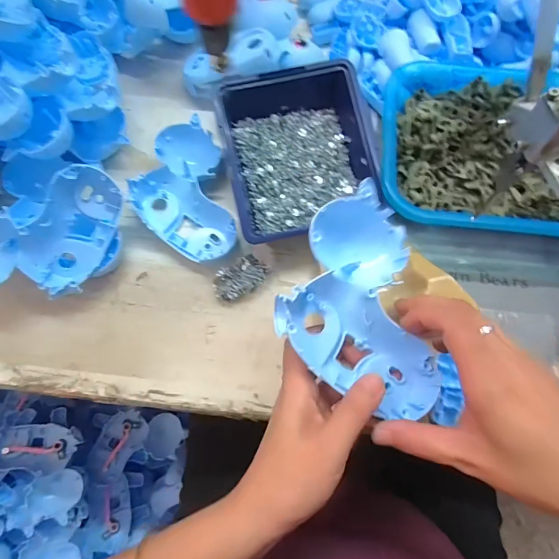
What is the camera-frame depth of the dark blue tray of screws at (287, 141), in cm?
37.5
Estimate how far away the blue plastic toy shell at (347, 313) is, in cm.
26.3
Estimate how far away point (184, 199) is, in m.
0.373
